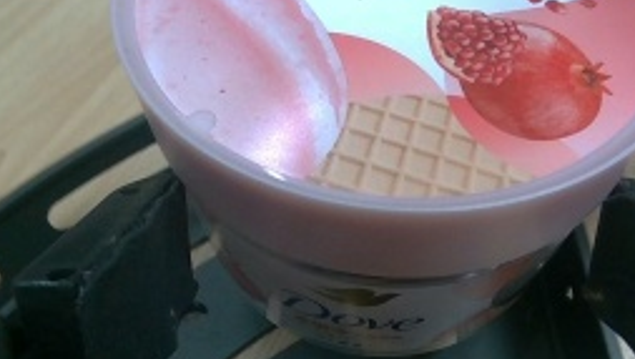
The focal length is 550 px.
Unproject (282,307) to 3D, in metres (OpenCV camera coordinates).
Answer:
(-0.006, 0.023, 0.096)

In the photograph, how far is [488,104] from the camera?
69mm

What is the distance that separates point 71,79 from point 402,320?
0.204 meters

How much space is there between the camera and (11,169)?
215mm

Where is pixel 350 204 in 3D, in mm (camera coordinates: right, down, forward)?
(4, 3, 62)

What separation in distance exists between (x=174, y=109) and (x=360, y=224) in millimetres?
28

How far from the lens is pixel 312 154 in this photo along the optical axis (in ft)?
0.218

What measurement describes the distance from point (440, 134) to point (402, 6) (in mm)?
22

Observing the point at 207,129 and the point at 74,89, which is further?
the point at 74,89

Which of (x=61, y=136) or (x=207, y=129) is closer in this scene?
(x=207, y=129)

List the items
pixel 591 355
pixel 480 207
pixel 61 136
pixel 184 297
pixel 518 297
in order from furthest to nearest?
pixel 61 136
pixel 518 297
pixel 591 355
pixel 184 297
pixel 480 207

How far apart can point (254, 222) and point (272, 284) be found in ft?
0.064

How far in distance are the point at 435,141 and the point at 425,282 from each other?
0.021 meters

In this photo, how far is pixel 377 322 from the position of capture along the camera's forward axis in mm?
88

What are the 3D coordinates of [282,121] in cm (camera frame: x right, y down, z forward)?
(-0.4, -0.7, 6.9)

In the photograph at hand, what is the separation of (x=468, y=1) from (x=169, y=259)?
0.059m

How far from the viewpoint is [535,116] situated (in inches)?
2.65

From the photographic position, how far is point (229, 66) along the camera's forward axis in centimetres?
7.4

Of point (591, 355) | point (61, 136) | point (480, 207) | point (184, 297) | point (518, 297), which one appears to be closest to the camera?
point (480, 207)

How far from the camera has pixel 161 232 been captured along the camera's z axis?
0.082 m

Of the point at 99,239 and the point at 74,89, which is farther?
the point at 74,89

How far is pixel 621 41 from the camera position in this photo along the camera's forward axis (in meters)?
0.081

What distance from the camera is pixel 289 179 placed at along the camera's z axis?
64 mm
